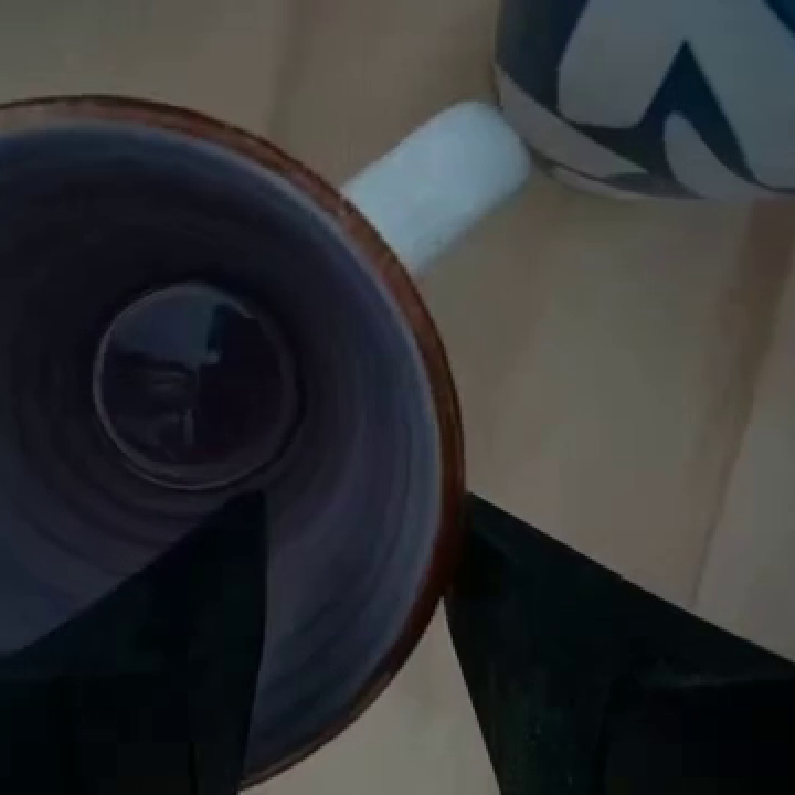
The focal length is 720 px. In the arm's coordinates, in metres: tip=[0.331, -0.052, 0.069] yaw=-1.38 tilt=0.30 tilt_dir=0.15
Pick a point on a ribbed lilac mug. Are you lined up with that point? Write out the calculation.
Ribbed lilac mug: pixel (89, 330)
Going straight down, the gripper lands at: (364, 529)
Gap right in the picture: about -0.057 m
Gap up in the picture: about 0.033 m
Picture right, in the arm's axes = (cos(yaw), sin(yaw)) = (cos(-1.38), sin(-1.38)) = (0.190, -0.982)
Picture up, in the arm's axes = (-sin(yaw), cos(yaw)) = (0.982, 0.190)
Move = gap right * picture right + gap up * picture up = -0.057 * (0.190, -0.982) + 0.033 * (0.982, 0.190) = (0.022, 0.062) m
Target = tip + move = (0.331, -0.052) + (0.022, 0.062) = (0.353, 0.010) m
Length of the move = sqrt(0.022^2 + 0.062^2) = 0.066 m
Lined up (within 0.02 m)? 0.066 >= 0.02, so no
